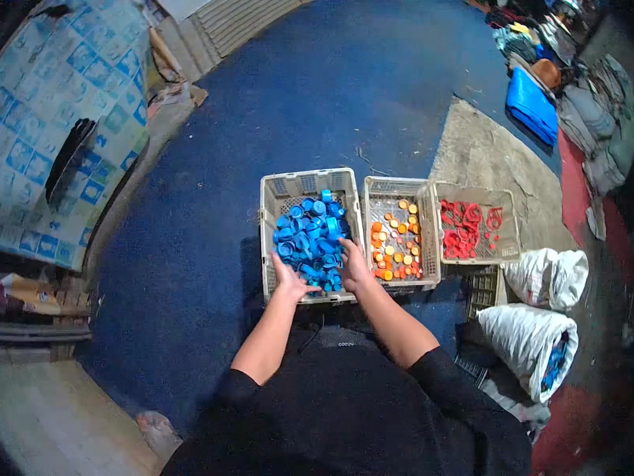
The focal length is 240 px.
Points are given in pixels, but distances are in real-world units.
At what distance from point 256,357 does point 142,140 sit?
67.13 inches

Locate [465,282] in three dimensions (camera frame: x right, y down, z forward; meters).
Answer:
(0.937, 0.282, 1.315)

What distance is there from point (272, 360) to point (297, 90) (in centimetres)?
189.6

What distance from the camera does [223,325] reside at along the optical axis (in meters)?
1.382

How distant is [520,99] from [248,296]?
3.316 metres

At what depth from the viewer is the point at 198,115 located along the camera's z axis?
1624 mm

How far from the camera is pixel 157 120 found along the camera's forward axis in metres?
1.361

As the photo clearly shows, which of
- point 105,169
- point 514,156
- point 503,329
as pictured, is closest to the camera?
point 503,329

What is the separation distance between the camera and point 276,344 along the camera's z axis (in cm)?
45.5

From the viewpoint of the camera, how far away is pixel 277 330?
0.474 metres

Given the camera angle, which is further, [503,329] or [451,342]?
[451,342]

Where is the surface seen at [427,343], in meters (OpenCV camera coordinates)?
(0.210, 0.199, 0.394)

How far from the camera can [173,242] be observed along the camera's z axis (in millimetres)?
1468

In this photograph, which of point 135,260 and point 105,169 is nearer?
point 105,169

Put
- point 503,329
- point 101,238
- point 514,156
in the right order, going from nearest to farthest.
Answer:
point 503,329 < point 101,238 < point 514,156

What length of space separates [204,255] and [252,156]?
29.61 inches

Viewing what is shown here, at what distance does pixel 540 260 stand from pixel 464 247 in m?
0.437

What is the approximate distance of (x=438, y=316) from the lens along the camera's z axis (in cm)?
138.1

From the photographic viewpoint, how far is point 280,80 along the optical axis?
171.1 cm

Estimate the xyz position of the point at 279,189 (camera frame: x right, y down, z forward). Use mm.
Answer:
(-153, -196, 973)

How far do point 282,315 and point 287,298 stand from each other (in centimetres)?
4.2

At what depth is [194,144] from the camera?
1.592 m

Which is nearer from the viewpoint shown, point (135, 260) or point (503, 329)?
point (503, 329)
